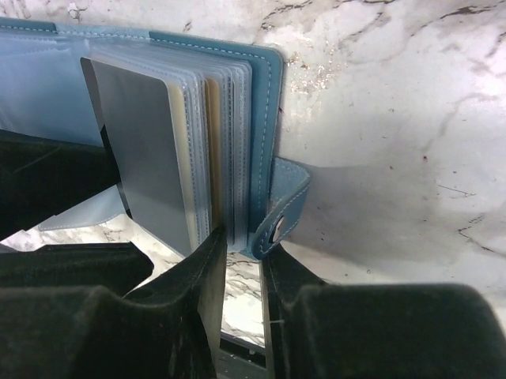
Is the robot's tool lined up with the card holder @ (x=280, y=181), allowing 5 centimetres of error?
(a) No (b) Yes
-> b
